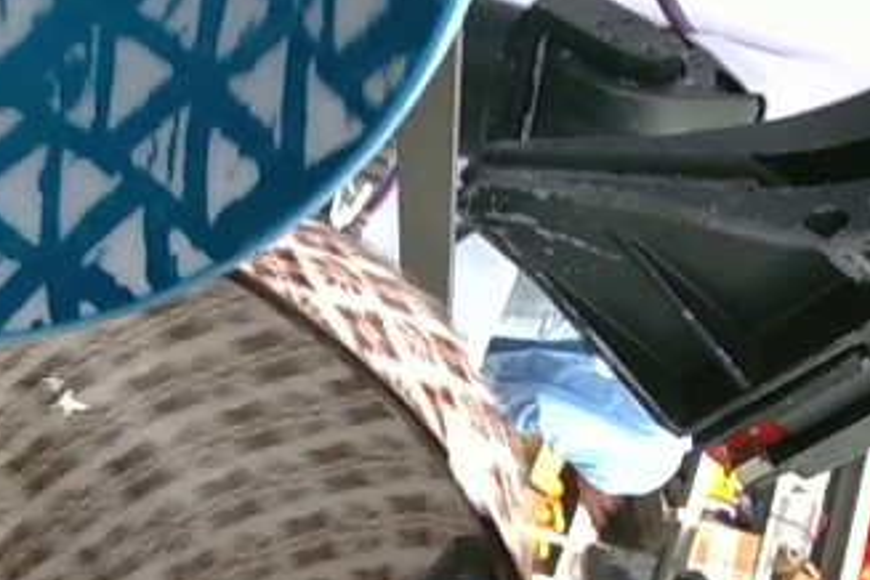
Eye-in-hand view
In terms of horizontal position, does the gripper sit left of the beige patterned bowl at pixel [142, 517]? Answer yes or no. No.
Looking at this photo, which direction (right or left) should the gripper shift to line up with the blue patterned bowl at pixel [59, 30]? left
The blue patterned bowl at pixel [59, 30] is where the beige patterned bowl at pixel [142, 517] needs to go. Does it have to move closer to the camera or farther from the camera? closer
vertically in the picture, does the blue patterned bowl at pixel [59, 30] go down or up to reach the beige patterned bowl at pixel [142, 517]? down
